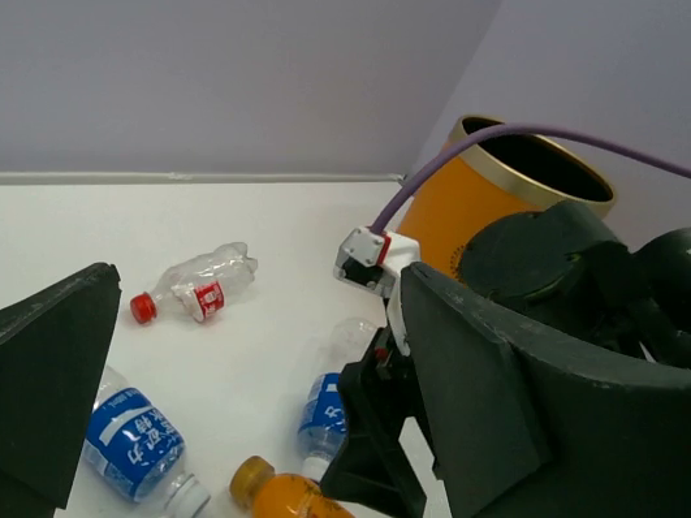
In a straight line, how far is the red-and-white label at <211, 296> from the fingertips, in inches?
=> Estimated at 17.6 inches.
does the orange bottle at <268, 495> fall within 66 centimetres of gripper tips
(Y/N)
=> Y
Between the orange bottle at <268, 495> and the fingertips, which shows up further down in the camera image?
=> In the camera image, the orange bottle at <268, 495> appears further down.
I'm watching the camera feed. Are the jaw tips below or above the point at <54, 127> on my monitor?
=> The jaw tips appear below the point at <54, 127> in the photo.
